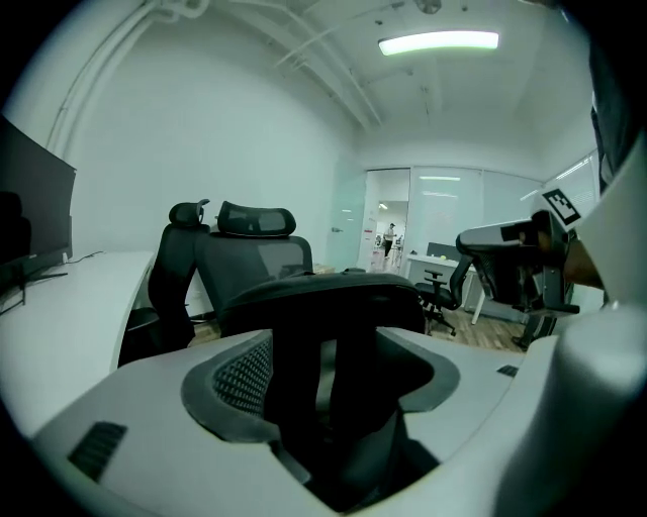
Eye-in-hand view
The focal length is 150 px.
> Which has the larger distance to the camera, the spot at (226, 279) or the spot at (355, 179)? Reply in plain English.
In this photo, of the spot at (226, 279) and the spot at (355, 179), the more distant one is the spot at (355, 179).
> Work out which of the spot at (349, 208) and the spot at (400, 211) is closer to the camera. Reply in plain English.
Of the spot at (349, 208) and the spot at (400, 211), the shallower in depth is the spot at (349, 208).
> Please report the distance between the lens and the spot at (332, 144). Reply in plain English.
In camera coordinates, the spot at (332, 144) has a depth of 8.2 ft.
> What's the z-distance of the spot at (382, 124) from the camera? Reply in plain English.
The camera is separated from the spot at (382, 124) by 9.3 ft.
